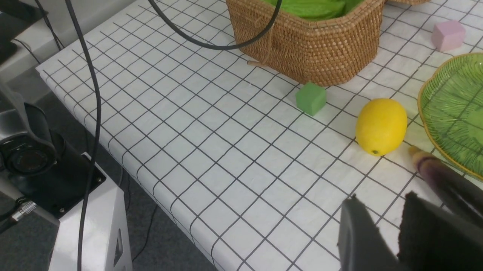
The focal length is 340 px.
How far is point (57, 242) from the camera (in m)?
0.53
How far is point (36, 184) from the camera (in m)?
0.48
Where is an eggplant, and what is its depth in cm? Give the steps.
Location: (445, 181)
Endpoints: (439, 197), (457, 172)
Span in the image = sqrt((457 - 439)^2 + (197 - 172)^2) = 31 px
True span: about 3.8 cm
Depth = focal length * true span / span in the image = 340 * 3.8 / 31 = 41.7 cm
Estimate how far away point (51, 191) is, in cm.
50.6
